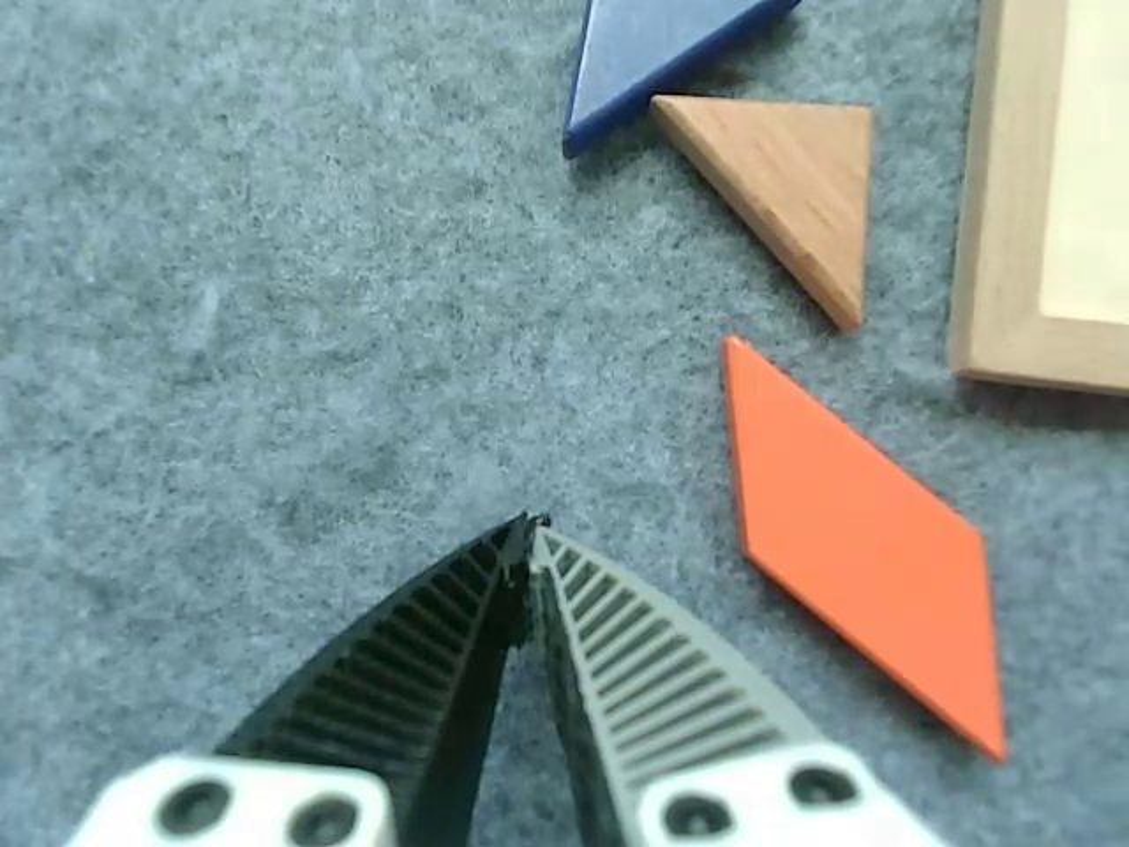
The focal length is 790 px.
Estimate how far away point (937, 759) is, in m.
0.127
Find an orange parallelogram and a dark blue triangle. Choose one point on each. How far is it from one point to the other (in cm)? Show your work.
Orange parallelogram: at (861, 551), depth ≈ 12.0 cm
Dark blue triangle: at (657, 41), depth ≈ 12.5 cm
Difference across the image ≈ 8.5 cm
Depth difference = 12.5 - 12.0 = 0.5 cm
Distance = √(difference across the image² + depth difference²) = √(8.5² + 0.5²) = 8.5 cm
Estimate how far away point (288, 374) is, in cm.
13.5
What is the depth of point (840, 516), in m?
0.121
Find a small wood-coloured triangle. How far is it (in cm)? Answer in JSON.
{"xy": [787, 175], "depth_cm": 12.4}
